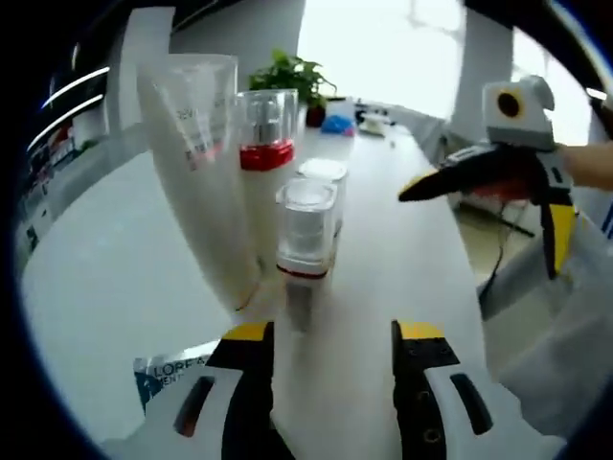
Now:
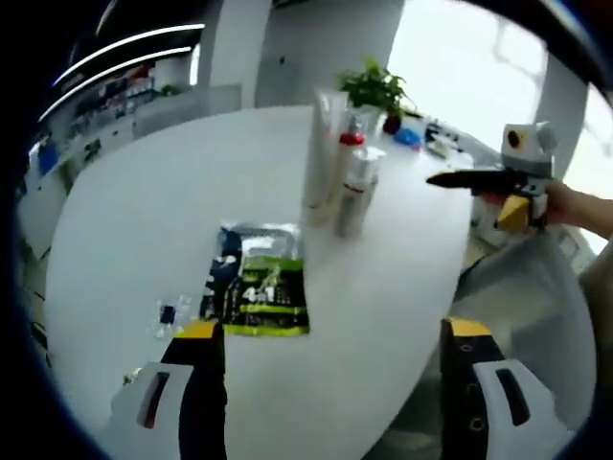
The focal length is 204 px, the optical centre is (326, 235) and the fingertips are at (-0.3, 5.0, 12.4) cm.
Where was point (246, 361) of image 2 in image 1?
out of view
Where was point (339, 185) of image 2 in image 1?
[269, 254]
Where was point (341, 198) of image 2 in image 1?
[284, 283]
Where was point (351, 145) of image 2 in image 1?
[270, 169]
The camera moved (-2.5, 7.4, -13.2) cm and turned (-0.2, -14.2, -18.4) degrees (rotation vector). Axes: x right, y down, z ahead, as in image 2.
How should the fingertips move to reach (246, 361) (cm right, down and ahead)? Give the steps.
In image 1: out of view, so can't triangulate
Depth by eye ≈ 15.0 cm
Right of the camera ≈ -7.3 cm
Down from the camera ≈ 11.5 cm
From the fingertips = (right, down, depth) - fingertips = (-7.3, 11.5, 15.0) - (-0.3, 5.0, 12.4) = (-7.0, 6.5, 2.6) cm
Would the fingertips close on that exact spot? no
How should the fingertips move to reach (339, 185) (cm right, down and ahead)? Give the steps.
In image 1: (269, 254)
Lens distortion: small
Corrected for the turn = (269, 254) rotated by (0.2, 14.2, 18.4) degrees = (317, 242)
Shift in y = 242 - 185 = 57 px
Pixels from centre = 242 - 235 = 7 px
Depth = (focal length * move down - pixels from centre * move ahead) / shift = (204 * 7.4 - 7 * (-13.2)) / 57 = (1509.6 - (-92.4)) / 57 = 1602 / 57 = 28.1 cm
Right of the camera ≈ 1.9 cm
Down from the camera ≈ -7.1 cm
From the fingertips = (right, down, depth) - fingertips = (1.9, -7.1, 28.1) - (-0.3, 5.0, 12.4) = (2.2, -12.1, 15.7) cm
Would the fingertips close on that exact spot? no
